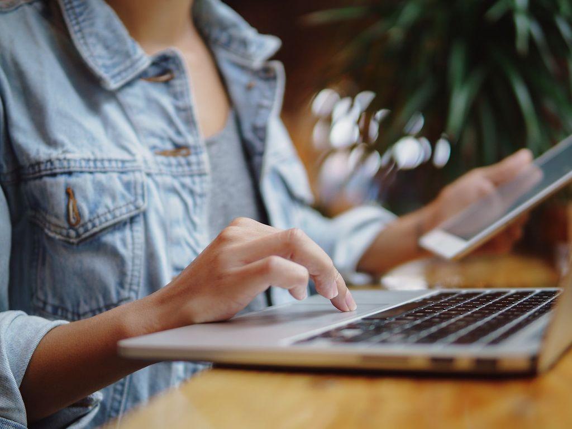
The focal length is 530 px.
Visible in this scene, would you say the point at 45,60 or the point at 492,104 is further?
the point at 492,104

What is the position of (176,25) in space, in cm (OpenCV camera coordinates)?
(-20, -35, 97)

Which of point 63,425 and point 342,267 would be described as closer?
point 63,425

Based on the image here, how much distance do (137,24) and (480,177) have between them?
0.68 metres

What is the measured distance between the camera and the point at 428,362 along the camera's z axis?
1.09 ft

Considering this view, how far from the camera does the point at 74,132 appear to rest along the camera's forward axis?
0.74 meters

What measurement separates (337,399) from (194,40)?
2.99 ft

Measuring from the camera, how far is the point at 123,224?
2.45ft

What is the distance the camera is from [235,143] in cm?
103

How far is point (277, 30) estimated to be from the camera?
2.66 m

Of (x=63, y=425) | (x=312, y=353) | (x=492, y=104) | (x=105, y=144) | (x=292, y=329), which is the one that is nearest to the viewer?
(x=312, y=353)

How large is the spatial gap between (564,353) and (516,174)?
2.05 feet

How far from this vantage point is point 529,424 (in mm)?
274

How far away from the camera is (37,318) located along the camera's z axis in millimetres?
552

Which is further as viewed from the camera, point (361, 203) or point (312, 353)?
point (361, 203)

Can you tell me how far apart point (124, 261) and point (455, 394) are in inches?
21.0

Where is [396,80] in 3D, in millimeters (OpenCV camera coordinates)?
(309, -374, 1468)

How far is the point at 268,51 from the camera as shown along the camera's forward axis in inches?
43.8

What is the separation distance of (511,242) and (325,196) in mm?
1033

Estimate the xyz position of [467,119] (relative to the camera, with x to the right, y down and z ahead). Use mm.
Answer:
(478, -249, 1386)

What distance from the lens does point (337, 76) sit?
152cm

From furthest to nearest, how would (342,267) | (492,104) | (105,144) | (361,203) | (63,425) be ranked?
(361,203) → (492,104) → (342,267) → (105,144) → (63,425)

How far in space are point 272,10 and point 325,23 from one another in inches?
37.5
